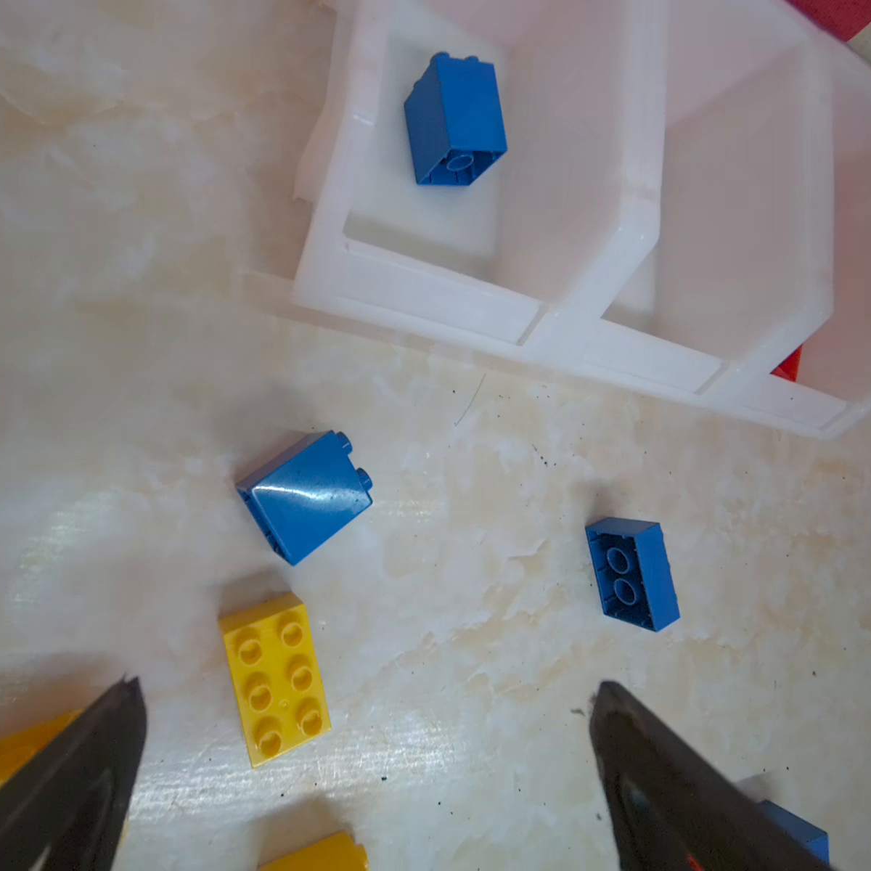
1. To slide the blue brick at <635, 588> away from the yellow lego at <277, 681>, which way should I push it, left or right, from the camera's view?
Right.
2. Counting objects from the left edge of the photo, would the blue brick at <635, 588> be counted before the yellow lego at <277, 681>?
No.
3. If you cropped rows off the top of the photo one at a time, which of the yellow lego at <277, 681> or the blue lego at <306, 491> would disappear first?
The blue lego.
